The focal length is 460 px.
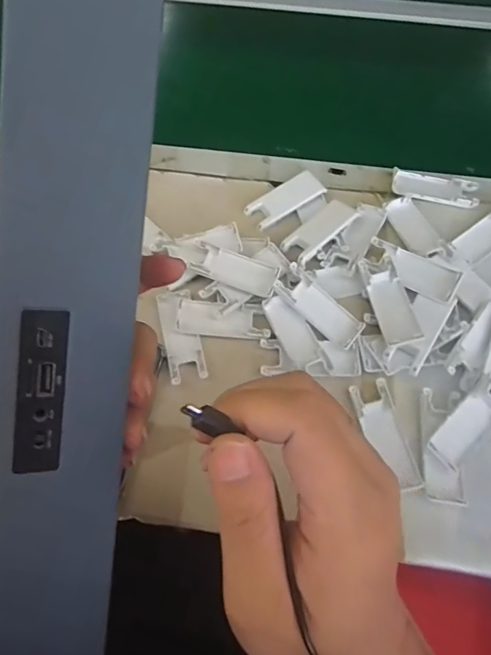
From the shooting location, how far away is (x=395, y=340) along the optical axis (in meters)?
0.479

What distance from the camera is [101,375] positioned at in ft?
0.656

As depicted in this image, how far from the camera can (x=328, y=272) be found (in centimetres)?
53.1

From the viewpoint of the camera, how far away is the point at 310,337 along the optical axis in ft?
1.644

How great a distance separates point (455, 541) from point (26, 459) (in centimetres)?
41.4

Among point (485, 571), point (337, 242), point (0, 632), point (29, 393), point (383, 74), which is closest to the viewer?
point (29, 393)

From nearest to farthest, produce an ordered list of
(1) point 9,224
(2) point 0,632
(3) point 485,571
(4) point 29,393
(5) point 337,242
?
(1) point 9,224, (4) point 29,393, (2) point 0,632, (3) point 485,571, (5) point 337,242

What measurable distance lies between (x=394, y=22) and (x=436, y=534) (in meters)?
0.659

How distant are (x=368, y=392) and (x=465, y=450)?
103mm

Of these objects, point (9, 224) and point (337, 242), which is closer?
point (9, 224)

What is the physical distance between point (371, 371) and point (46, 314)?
15.10 inches

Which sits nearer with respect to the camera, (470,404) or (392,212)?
(470,404)

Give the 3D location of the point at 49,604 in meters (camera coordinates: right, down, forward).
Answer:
(-0.089, 0.123, 0.223)

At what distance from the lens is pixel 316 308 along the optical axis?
1.673 ft

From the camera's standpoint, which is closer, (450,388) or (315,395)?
(315,395)

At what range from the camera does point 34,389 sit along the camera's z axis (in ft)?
0.615

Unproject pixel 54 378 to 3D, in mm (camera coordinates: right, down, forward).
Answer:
(-78, 20, 189)

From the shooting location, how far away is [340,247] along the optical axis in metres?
0.536

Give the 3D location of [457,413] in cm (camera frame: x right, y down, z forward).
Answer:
(21.2, 8.2, 47.5)

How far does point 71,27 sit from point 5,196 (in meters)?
0.066

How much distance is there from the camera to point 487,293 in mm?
512

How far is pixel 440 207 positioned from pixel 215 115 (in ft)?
1.292

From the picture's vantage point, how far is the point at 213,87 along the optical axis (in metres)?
0.712
